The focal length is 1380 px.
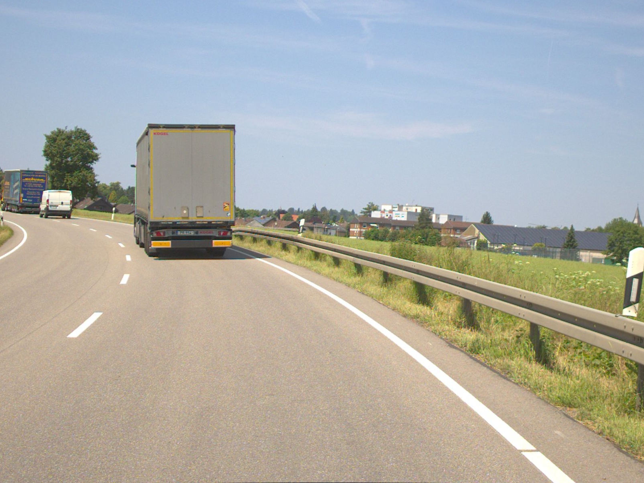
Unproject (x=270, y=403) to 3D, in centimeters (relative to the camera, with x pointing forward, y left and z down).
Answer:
(1112, 42, 130)

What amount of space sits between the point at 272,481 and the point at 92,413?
3.03 meters

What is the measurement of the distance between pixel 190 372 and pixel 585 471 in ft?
18.6

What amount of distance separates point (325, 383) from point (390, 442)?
9.77ft

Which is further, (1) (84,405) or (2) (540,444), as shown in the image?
(1) (84,405)

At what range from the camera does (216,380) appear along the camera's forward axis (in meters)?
12.4

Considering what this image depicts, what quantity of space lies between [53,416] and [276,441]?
199cm

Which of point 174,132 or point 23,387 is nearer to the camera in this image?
point 23,387

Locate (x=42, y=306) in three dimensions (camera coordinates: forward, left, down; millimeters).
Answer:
(21972, 4455, 1029)

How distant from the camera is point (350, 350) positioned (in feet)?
49.6

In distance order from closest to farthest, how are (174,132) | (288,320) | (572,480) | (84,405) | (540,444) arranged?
(572,480), (540,444), (84,405), (288,320), (174,132)

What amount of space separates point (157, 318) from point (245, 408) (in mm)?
8880

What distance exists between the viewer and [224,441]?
30.2ft

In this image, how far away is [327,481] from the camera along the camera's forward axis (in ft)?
26.3

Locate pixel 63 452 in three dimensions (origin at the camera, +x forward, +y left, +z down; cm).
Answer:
(887, 166, 135)

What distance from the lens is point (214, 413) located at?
10547mm

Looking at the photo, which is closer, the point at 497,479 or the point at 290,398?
the point at 497,479

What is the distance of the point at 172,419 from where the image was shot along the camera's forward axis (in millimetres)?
10215

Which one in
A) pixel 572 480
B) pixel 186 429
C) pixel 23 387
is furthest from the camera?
pixel 23 387

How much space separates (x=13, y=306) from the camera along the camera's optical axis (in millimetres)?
21853

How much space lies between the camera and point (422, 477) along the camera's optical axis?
8.09 meters

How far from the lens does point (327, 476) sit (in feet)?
26.5

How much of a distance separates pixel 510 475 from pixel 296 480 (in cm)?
125
